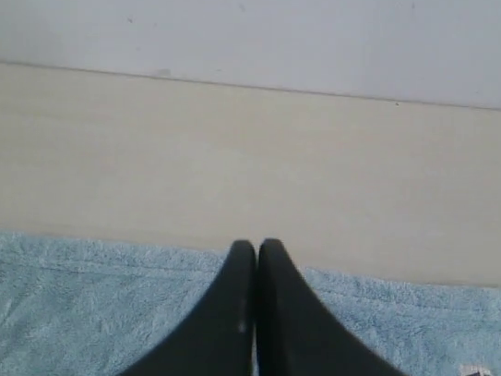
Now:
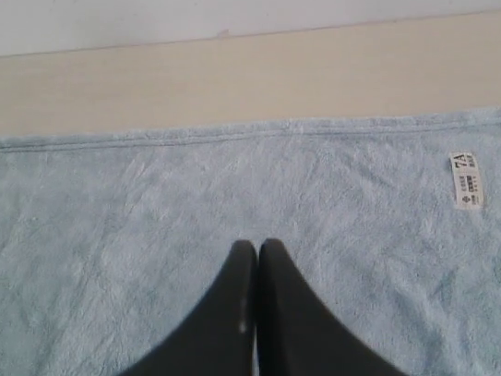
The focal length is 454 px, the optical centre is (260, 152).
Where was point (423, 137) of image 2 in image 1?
[424, 327]
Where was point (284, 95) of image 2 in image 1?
[235, 205]
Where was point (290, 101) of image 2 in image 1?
[241, 218]
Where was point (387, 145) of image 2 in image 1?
[373, 333]
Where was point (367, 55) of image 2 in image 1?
[356, 156]
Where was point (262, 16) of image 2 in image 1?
[217, 67]
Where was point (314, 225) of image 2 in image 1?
out of view
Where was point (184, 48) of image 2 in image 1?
[102, 88]
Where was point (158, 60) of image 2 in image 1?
[61, 102]
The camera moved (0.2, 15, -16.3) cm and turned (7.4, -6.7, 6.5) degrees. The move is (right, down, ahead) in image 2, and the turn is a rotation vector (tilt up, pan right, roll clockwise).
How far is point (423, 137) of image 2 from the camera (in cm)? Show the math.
Match in image 1: (424, 327)
Lens distortion: small
Without the rotation = (424, 327) rotated by (-7.4, 6.7, -6.5) degrees = (524, 385)
Shift in y = 385 - 137 = 248 px
Pixels from centre = 385 - 152 = 233 px
Depth = (focal length * move down - pixels from centre * move ahead) / shift = (454 * 15 - 233 * (-16.3)) / 248 = (6810 - (-3797.9)) / 248 = 10607.9 / 248 = 42.8 cm
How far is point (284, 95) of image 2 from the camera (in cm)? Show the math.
Match in image 1: (235, 205)
Lens distortion: small
Without the rotation = (235, 205) rotated by (-7.4, 6.7, -6.5) degrees = (298, 265)
Shift in y = 265 - 95 = 170 px
Pixels from centre = 265 - 152 = 113 px
Depth = (focal length * move down - pixels from centre * move ahead) / shift = (454 * 15 - 113 * (-16.3)) / 170 = (6810 - (-1841.9)) / 170 = 8651.9 / 170 = 50.9 cm
